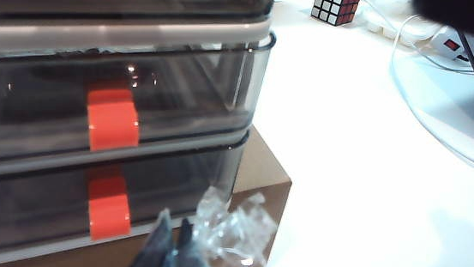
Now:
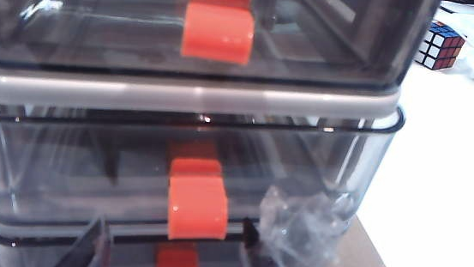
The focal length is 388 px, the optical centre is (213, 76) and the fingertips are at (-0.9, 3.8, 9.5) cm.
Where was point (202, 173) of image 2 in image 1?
[115, 100]
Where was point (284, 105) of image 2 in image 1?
[177, 35]
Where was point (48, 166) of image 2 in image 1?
out of view
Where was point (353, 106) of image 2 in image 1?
[235, 31]
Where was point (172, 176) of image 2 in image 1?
[89, 105]
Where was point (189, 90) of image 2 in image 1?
[93, 28]
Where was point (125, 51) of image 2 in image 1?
out of view
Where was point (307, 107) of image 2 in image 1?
[198, 36]
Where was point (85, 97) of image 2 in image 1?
out of view
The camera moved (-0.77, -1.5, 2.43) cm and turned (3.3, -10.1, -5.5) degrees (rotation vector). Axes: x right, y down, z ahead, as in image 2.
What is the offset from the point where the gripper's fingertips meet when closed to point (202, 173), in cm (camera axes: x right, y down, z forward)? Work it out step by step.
Match in image 1: (115, 100)
Lens distortion: small
Corrected for the turn = (115, 100) rotated by (-3.3, 10.1, 5.5) degrees = (182, 115)
Shift in y = 115 - 173 = -58 px
Pixels from centre = 115 - 76 = 39 px
Depth = (focal length * move down - pixels from centre * move ahead) / shift = (388 * (-1.5) - 39 * 2.43) / (-58) = (-582 - 94.77) / (-58) = -676.77 / (-58) = 11.7 cm
Right of the camera = (x - centre x) * depth / focal length = (202 - 213) * 11.7 / 388 = -0.3 cm
Down from the camera = (y - centre y) * depth / focal length = (173 - 76) * 11.7 / 388 = 2.9 cm
From the fingertips = (right, down, depth) - fingertips = (-0.3, 2.9, 11.7) - (-0.9, 3.8, 9.5) = (0.6, -0.9, 2.2) cm
If I closed now, would that point be between the fingertips? no
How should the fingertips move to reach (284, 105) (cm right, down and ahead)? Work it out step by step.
Match in image 1: (177, 35)
Lens distortion: small
Corrected for the turn = (177, 35) rotated by (-3.3, 10.1, 5.5) degrees = (249, 58)
Shift in y = 58 - 105 = -47 px
Pixels from centre = 58 - 76 = -18 px
Depth = (focal length * move down - pixels from centre * move ahead) / shift = (388 * (-1.5) - (-18) * 2.43) / (-47) = (-582 - (-43.74)) / (-47) = -538.26 / (-47) = 11.5 cm
Right of the camera = (x - centre x) * depth / focal length = (284 - 213) * 11.5 / 388 = 2.1 cm
Down from the camera = (y - centre y) * depth / focal length = (105 - 76) * 11.5 / 388 = 0.9 cm
From the fingertips = (right, down, depth) - fingertips = (2.1, 0.9, 11.5) - (-0.9, 3.8, 9.5) = (3.0, -2.9, 2.0) cm
If I closed now, would that point be between the fingertips? no
